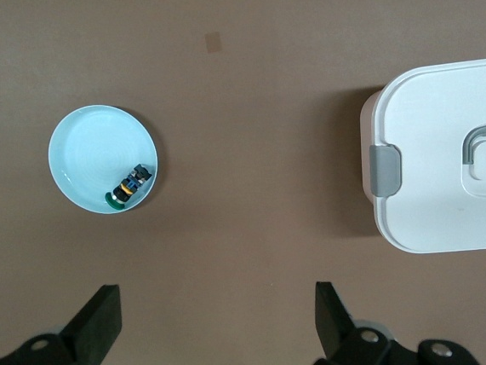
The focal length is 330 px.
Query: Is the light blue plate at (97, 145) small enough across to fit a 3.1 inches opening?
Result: No.
